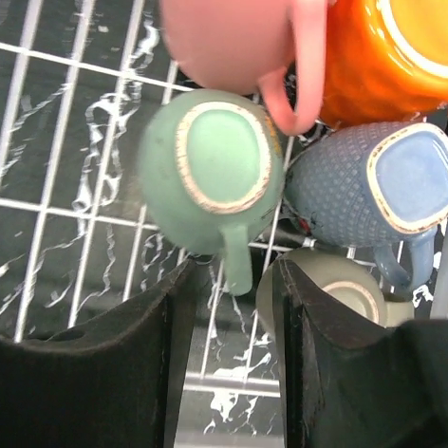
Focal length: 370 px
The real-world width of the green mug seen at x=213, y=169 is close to 0.074 meters.
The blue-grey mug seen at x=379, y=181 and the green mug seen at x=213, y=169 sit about 0.069 meters from each other.
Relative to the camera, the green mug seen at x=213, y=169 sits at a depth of 0.161 meters.
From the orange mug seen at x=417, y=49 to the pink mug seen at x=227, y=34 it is 0.082 meters.
